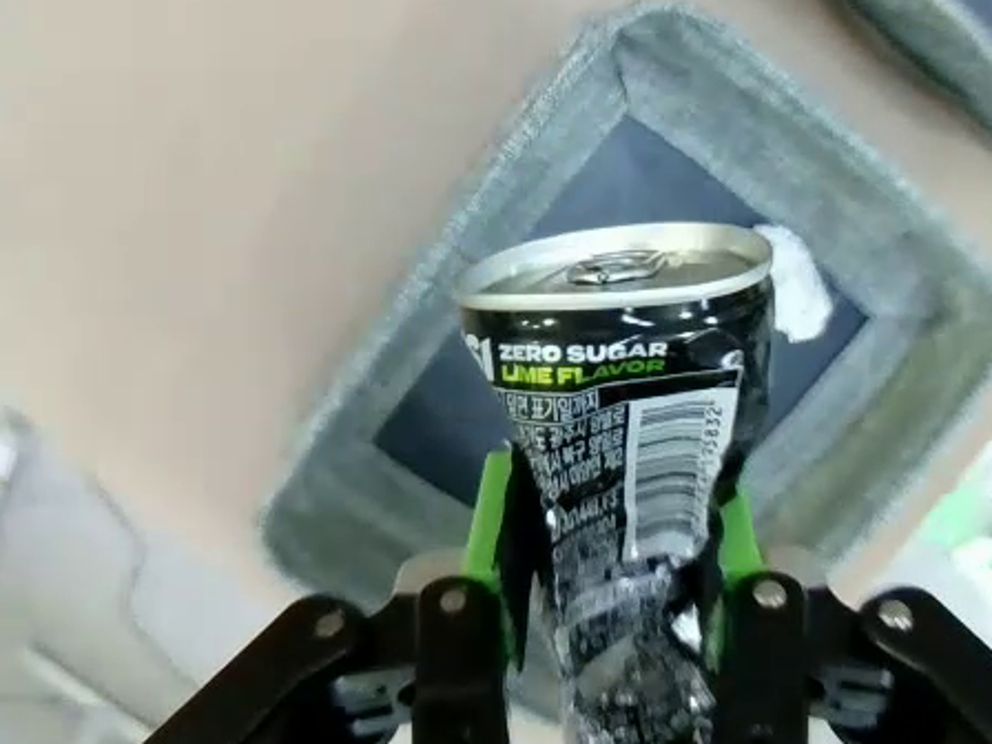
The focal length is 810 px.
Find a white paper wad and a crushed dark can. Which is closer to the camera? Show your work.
White paper wad: at (800, 284), depth ≈ 35.1 cm
Crushed dark can: at (623, 483), depth ≈ 11.5 cm
Depths: 11.5 < 35.1
Answer: crushed dark can
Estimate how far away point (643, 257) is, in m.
0.123
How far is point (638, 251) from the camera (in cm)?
12.7
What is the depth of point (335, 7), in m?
0.346
